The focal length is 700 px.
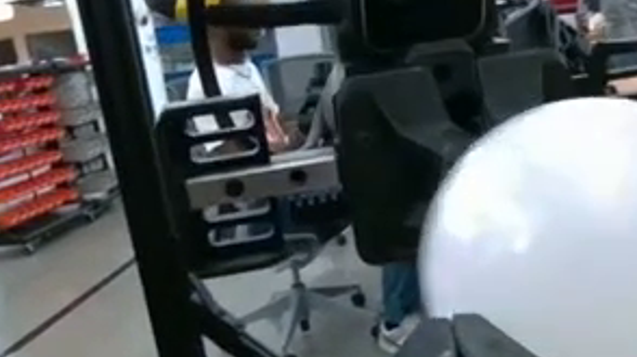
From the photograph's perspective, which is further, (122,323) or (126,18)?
(122,323)

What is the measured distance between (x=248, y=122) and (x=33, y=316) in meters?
3.44

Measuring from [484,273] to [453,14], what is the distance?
0.431ft

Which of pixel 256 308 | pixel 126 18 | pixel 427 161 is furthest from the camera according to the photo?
pixel 256 308

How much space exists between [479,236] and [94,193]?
16.380 ft

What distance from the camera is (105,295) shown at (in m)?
3.47

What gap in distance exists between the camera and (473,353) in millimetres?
88

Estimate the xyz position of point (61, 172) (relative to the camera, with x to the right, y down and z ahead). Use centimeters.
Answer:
(-162.7, -3.1, 466.6)

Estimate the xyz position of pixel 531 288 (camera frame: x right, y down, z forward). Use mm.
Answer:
(37, 19, 118)

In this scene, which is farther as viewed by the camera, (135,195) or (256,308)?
(256,308)

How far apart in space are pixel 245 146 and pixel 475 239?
0.409 feet

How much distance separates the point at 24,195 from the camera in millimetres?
4408

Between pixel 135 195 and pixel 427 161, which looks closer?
pixel 427 161

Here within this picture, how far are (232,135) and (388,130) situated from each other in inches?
2.11

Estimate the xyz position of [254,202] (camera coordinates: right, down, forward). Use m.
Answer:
(-0.020, 0.008, 0.232)

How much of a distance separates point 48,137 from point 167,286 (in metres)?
4.25

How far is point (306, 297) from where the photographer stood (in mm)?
2786

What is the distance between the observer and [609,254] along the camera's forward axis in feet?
0.38

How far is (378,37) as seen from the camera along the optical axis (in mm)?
230

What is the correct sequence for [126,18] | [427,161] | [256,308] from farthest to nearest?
[256,308], [126,18], [427,161]

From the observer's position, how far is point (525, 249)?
12.1 centimetres

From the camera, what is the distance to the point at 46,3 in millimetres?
4898

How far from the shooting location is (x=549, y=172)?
127 millimetres
